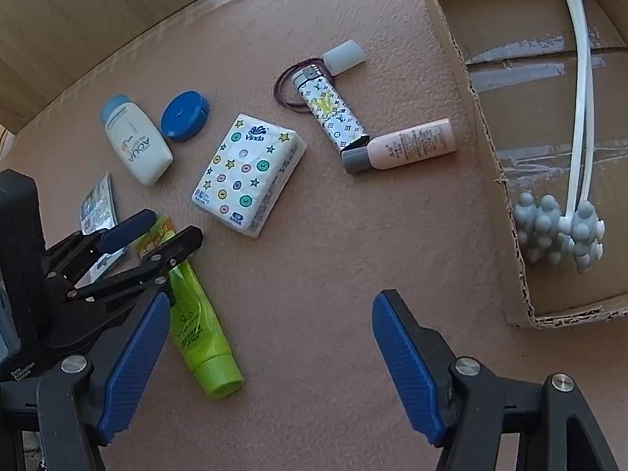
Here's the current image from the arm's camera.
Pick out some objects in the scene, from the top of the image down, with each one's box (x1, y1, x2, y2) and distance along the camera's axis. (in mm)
- blue round lid: [161, 91, 209, 142], 304 mm
- white bottle: [100, 94, 173, 186], 305 mm
- tissue pack: [192, 114, 306, 237], 228 mm
- white bottle: [341, 119, 457, 174], 185 mm
- green tube: [133, 213, 244, 399], 220 mm

